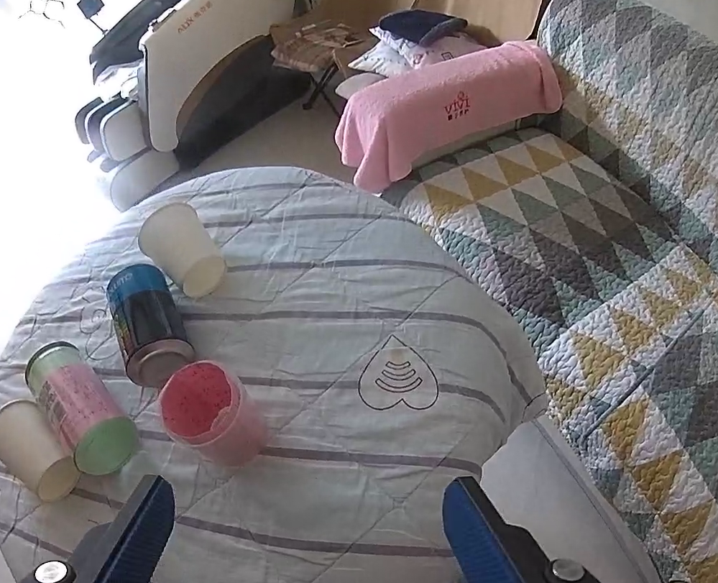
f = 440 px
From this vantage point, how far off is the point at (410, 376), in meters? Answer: Around 0.356 meters
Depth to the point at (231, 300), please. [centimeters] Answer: Around 43.4 centimeters
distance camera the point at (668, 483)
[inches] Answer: Around 21.9 inches
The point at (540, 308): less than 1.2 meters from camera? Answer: Yep
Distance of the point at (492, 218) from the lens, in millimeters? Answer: Around 925 millimeters
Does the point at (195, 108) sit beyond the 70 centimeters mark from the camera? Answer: Yep
